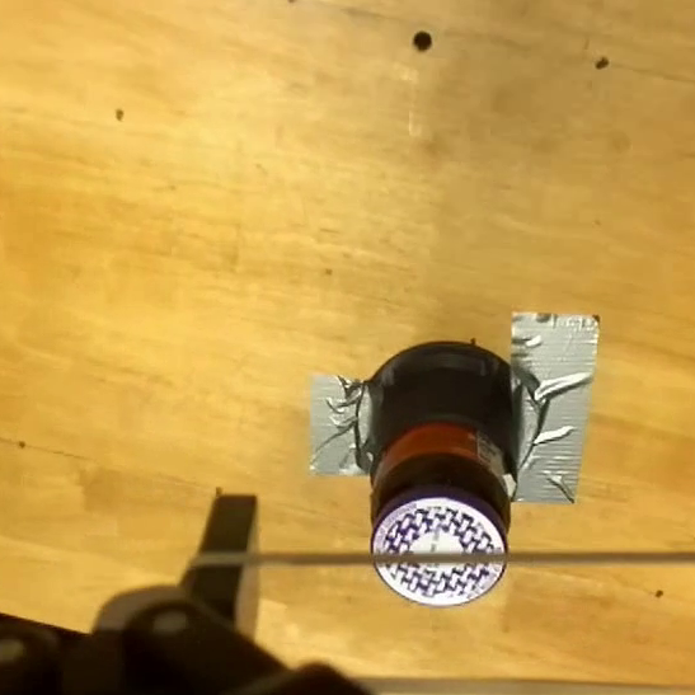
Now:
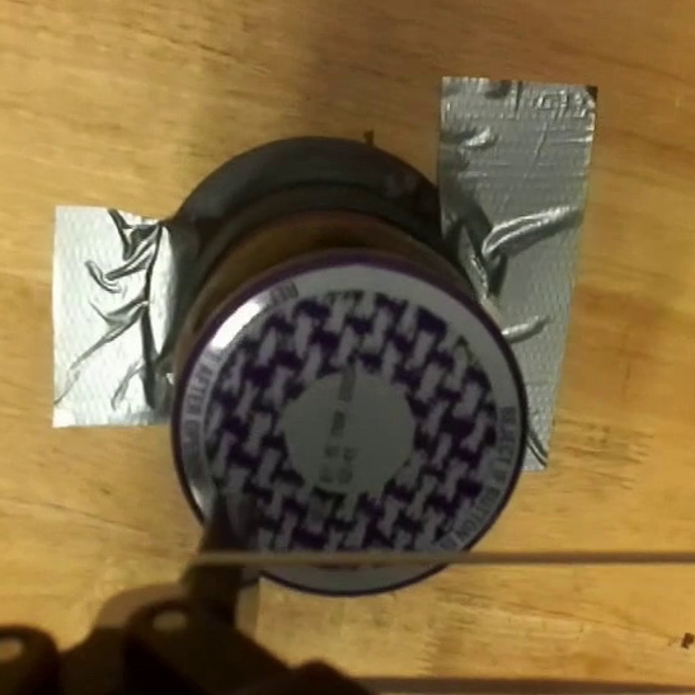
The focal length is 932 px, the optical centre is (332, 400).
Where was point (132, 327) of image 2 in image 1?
[349, 430]
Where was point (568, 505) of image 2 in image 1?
[588, 521]
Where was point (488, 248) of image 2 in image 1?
[538, 395]
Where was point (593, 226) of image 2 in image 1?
[599, 384]
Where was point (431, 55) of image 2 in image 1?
[506, 302]
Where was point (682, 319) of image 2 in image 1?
[652, 430]
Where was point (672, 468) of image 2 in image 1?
[648, 505]
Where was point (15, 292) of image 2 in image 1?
[291, 412]
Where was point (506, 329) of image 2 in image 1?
[549, 434]
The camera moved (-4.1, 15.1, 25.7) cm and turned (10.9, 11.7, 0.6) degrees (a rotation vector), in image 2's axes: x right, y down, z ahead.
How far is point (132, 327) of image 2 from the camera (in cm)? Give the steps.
Same point in image 1: (349, 430)
Lens distortion: small
Corrected for the turn = (349, 430) rotated by (-10.9, -11.7, -0.6) degrees = (155, 614)
Shift in y = 614 − 327 = 287 px
Pixels from centre = 614 − 400 = 214 px
Depth = (focal length × move down − pixels from centre × move ahead) ÷ shift = (932 × 15.1 − 214 × 25.7) ÷ 287 = (14073.2 − 5499.8) ÷ 287 = 8573.4 ÷ 287 = 29.9 cm
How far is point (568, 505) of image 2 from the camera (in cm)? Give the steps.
Same point in image 1: (588, 521)
Lens distortion: small
Corrected for the turn = (588, 521) rotated by (-10.9, -11.7, -0.6) degrees = (400, 699)
Shift in y = 699 − 505 = 194 px
Pixels from centre = 699 − 400 = 299 px
Depth = (focal length × move down − pixels from centre × move ahead) ÷ shift = (932 × 15.1 − 299 × 25.7) ÷ 194 = (14073.2 − 7684.3) ÷ 194 = 6388.9 ÷ 194 = 32.9 cm
